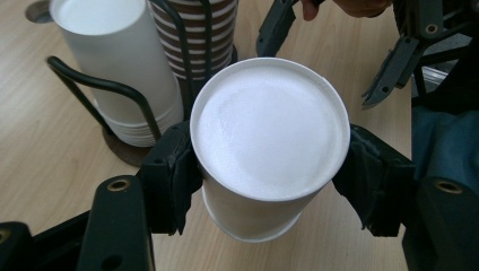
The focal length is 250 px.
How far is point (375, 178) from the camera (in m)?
0.074
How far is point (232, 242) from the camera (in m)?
0.230
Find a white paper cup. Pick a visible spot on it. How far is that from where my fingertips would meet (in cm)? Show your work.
Where the fingertips would meet: pixel (261, 139), depth: about 11.2 cm
White paper cup: pixel (270, 122), depth: about 8.7 cm
Ahead = object depth - fingertip depth = 8.7 - 11.2 = -2.5 cm
Right of the fingertips: about 0.1 cm
Down from the fingertips: about -0.7 cm
Distance = sqrt(ahead^2 + right^2 + down^2) = sqrt((-2.5)^2 + 0.1^2 + (-0.7)^2) = 2.6 cm
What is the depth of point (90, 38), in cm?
14.3
